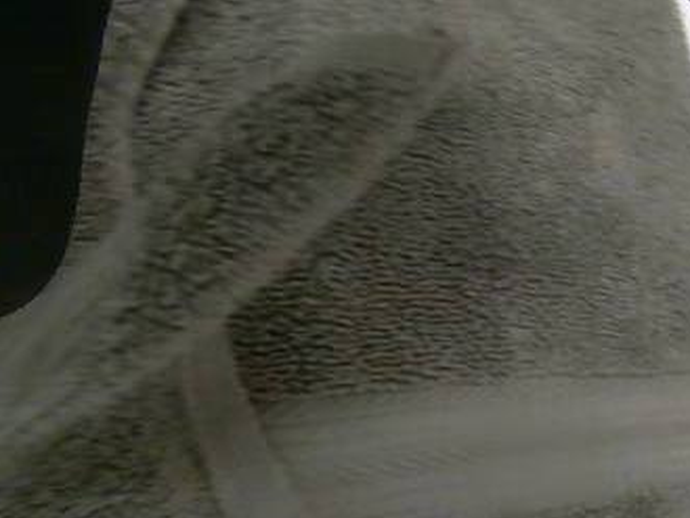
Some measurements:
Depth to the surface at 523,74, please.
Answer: approximately 28.7 centimetres
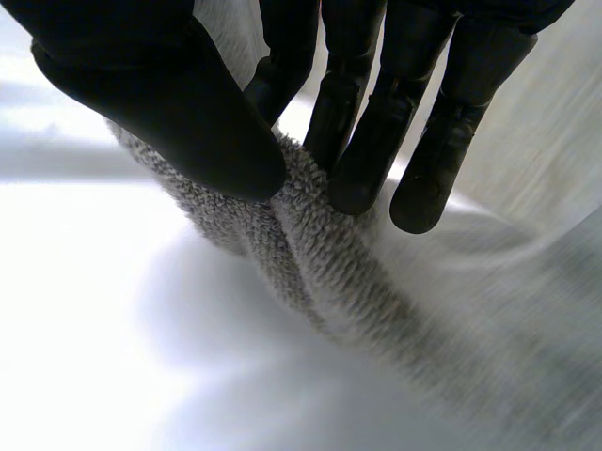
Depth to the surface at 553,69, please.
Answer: approximately 53.0 centimetres
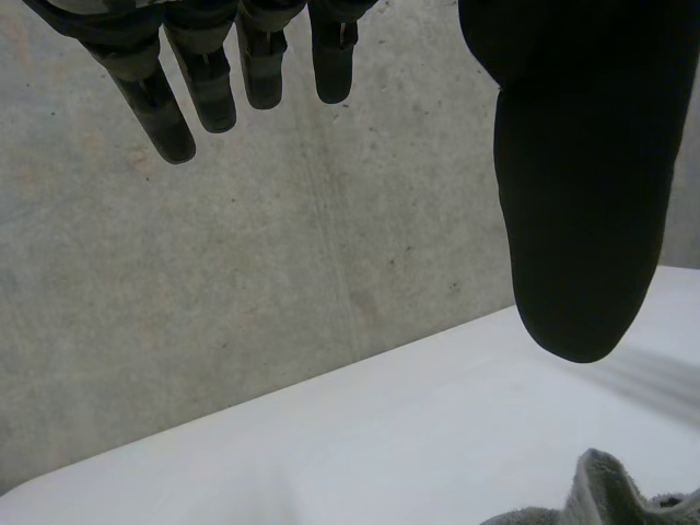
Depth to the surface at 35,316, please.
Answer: approximately 59.2 centimetres
